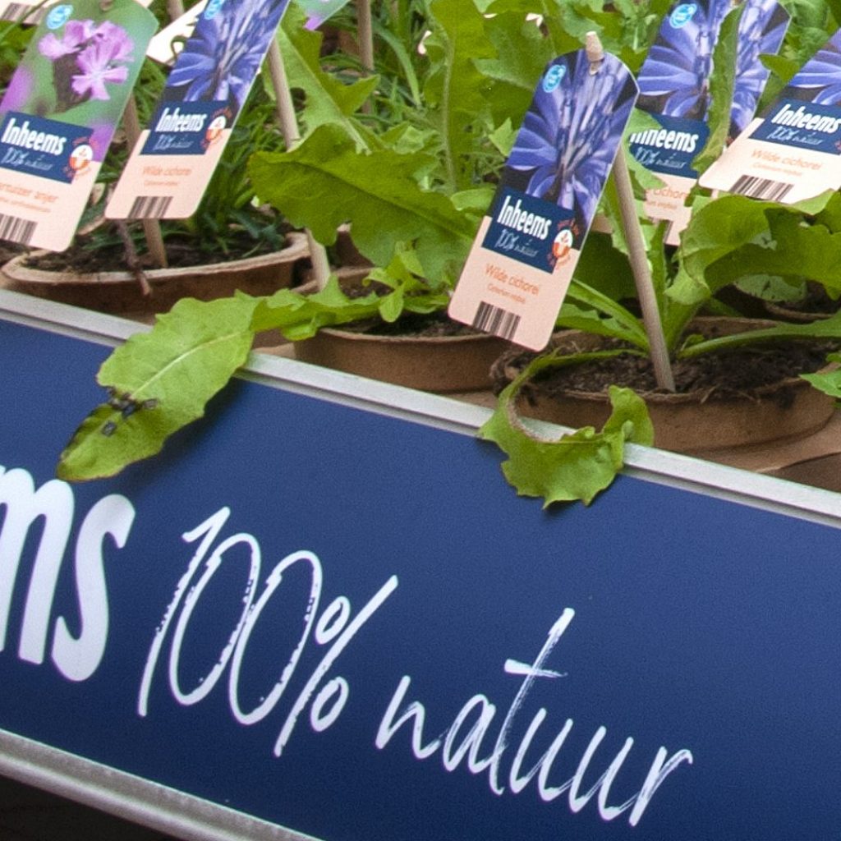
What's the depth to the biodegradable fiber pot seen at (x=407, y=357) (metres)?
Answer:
The biodegradable fiber pot seen at (x=407, y=357) sits about 0.950 m away.
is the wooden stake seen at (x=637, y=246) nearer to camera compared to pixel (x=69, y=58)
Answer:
yes
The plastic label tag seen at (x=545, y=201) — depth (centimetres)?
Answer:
Depth: 80.9 cm.
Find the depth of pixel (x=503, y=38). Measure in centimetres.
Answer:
It's roughly 88.8 cm from the lens.
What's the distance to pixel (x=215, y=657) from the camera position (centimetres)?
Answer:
Maybe 80.3 cm.
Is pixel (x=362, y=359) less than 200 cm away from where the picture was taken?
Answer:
yes
